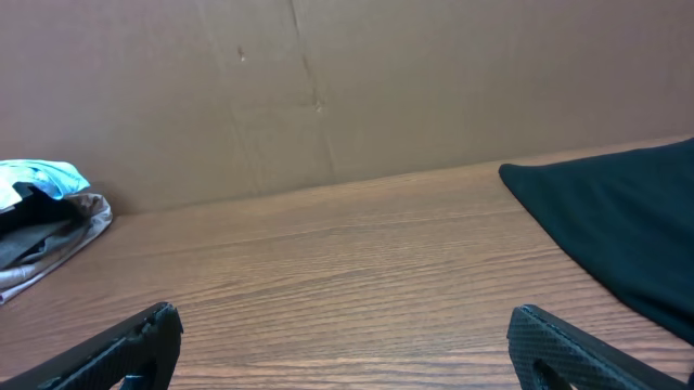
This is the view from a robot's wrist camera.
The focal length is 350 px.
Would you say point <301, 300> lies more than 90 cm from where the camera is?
No.
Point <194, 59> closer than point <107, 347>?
No.
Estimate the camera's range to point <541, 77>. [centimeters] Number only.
56.2
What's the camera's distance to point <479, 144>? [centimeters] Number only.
61.8
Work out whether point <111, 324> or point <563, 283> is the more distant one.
point <111, 324>
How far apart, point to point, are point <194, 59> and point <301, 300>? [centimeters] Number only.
43.6
